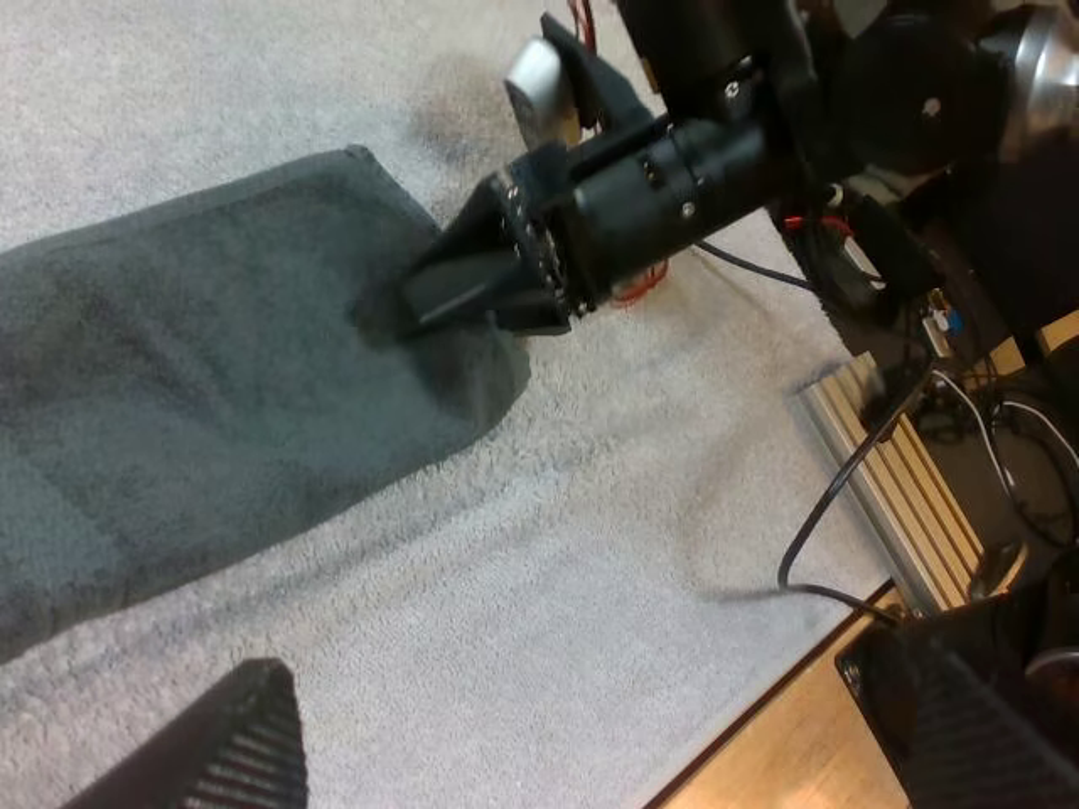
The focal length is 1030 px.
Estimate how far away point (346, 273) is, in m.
0.47
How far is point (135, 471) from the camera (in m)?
0.39
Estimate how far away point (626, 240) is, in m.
0.40
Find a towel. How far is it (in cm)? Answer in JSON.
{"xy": [204, 407], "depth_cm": 40.8}
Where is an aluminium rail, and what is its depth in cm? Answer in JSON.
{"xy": [894, 489], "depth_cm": 63.6}
